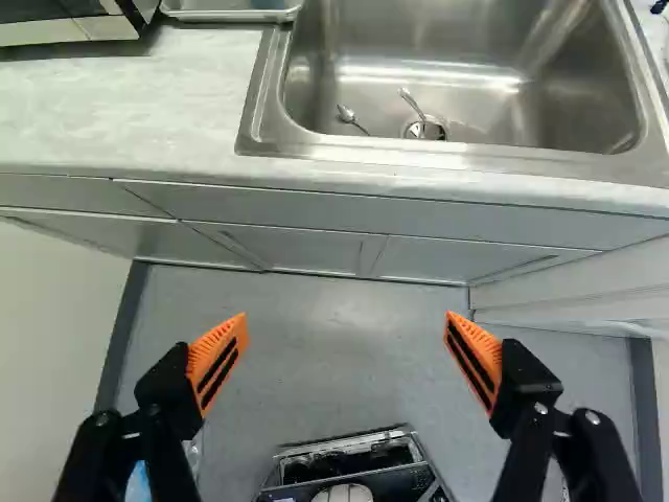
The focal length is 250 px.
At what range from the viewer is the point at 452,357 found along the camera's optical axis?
1.054m

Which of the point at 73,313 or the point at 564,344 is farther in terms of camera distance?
the point at 564,344

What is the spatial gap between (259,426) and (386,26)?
1.333m

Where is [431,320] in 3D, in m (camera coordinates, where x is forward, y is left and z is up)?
(1.089, -0.383, -0.266)

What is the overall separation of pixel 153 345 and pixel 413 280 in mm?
1148

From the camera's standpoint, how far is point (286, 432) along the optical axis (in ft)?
3.264

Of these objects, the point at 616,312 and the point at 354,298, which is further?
the point at 354,298

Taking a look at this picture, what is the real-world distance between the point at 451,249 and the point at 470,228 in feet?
0.483

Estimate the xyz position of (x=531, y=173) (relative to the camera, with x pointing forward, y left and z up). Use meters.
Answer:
(0.325, -0.247, 0.114)

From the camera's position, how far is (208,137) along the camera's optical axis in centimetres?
35.2

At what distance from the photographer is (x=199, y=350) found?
13.3cm

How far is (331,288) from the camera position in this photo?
44.18 inches

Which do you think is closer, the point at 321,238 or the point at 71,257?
the point at 321,238

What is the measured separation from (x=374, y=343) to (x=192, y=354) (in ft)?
3.321

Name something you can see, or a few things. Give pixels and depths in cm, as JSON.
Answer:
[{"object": "tray", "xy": [229, 16], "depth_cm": 39.2}]

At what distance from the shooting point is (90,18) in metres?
0.327

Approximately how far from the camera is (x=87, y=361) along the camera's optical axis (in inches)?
36.64

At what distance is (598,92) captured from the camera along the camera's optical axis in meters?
0.422
